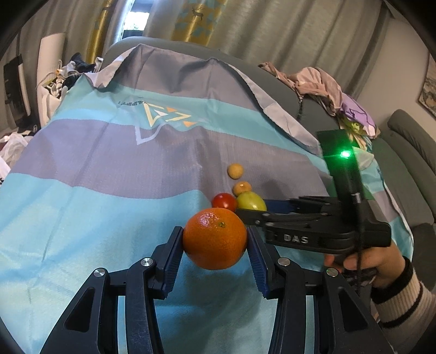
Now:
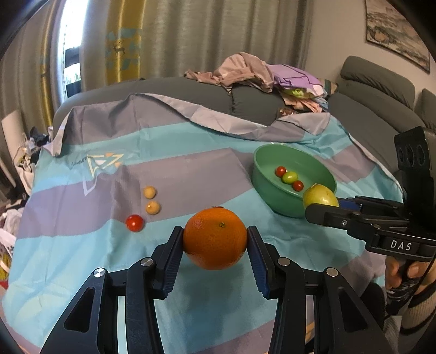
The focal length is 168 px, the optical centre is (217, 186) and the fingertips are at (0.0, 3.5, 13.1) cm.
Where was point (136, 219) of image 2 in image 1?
[230, 201]
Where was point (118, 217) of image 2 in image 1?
[204, 190]
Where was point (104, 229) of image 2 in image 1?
[181, 202]
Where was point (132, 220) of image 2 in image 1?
[224, 200]
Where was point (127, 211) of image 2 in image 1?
[210, 186]
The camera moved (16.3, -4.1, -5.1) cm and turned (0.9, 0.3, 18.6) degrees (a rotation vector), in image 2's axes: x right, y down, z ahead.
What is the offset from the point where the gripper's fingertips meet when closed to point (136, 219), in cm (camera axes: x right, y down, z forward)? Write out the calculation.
Same point in image 1: (230, 201)
Lens distortion: too large to triangulate
Depth by eye ~ 26.3 cm
Right of the camera ~ -13.9 cm
Down from the camera ~ 5.7 cm
Offset = (right, down, depth) - fingertips = (-13.9, 5.7, 26.3) - (0.0, 3.5, 13.1) = (-13.9, 2.2, 13.2) cm
If I closed now, would that point be between the fingertips? no
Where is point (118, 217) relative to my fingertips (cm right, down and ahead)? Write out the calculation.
Same point in image 1: (204, 190)
Lens distortion: too large to triangulate
Depth by eye ~ 26.1 cm
Right of the camera ~ -17.6 cm
Down from the camera ~ 5.5 cm
Offset = (right, down, depth) - fingertips = (-17.6, 5.5, 26.1) - (0.0, 3.5, 13.1) = (-17.6, 2.0, 13.0) cm
If I closed now, would that point be between the fingertips? no
